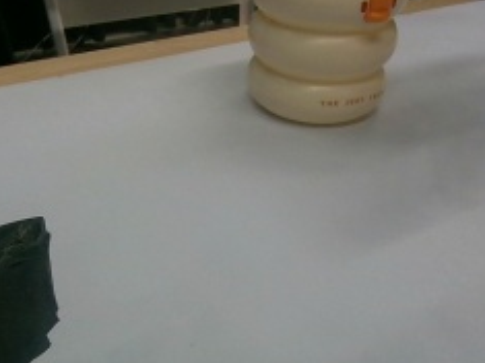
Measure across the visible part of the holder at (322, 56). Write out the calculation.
Physical span: about 9.4 cm
Edges: (252, 49), (395, 49)
Apparent span = 395 - 252 = 143 px
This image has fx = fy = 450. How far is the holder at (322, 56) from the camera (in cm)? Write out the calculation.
Distance from the camera = focal length * physical span / apparent span = 450 * 9.4 / 143 = 29.6 cm
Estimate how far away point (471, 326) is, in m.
0.192
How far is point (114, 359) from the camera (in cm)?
17.9
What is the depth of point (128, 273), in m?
0.214
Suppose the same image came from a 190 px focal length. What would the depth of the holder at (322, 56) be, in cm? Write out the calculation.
Distance from the camera = focal length * physical span / apparent span = 190 * 9.4 / 143 = 12.5 cm
